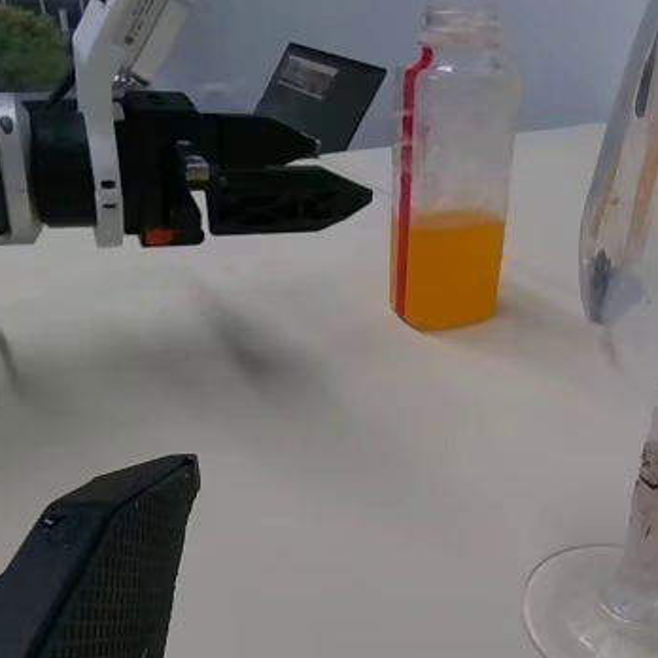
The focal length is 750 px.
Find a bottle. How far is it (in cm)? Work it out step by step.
Location: (460, 95)
Edge pixels: (443, 327), (463, 8)
Size in pixels = sqrt((463 - 443)^2 + (327 - 8)^2) = 320 px
Actual size ≈ 15.9 cm
Depth = focal length * actual size / size in pixels = 750 * 15.9 / 320 = 37.3 cm
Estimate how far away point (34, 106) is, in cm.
31.2
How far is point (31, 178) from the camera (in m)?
0.311
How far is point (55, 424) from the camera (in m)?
0.328
